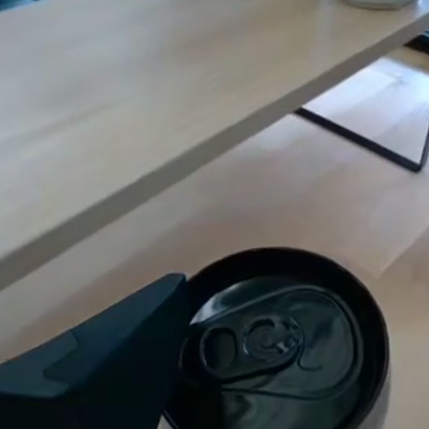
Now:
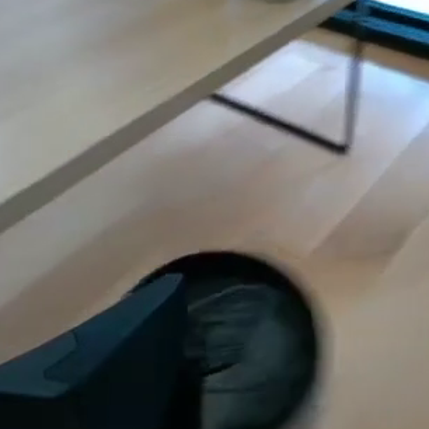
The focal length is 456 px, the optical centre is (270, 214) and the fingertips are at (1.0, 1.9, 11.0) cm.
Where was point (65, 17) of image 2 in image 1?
[148, 18]
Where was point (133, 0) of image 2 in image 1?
[222, 3]
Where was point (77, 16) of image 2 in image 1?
[162, 18]
